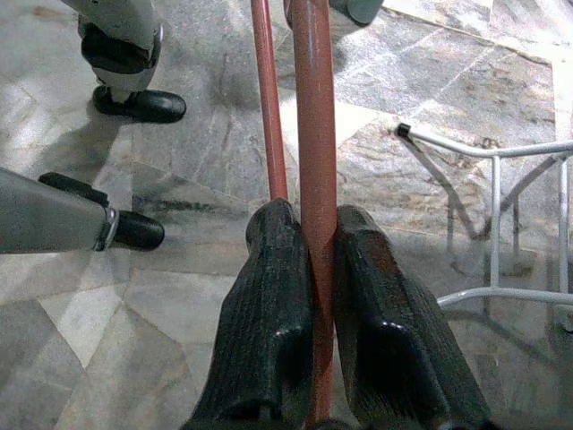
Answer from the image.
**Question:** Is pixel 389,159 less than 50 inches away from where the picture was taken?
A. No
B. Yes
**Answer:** B.

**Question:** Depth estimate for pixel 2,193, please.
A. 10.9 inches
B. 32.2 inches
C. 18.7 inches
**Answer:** A.

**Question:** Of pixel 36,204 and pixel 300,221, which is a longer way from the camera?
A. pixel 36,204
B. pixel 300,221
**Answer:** A.

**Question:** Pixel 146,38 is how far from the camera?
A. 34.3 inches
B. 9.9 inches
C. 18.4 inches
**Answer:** C.

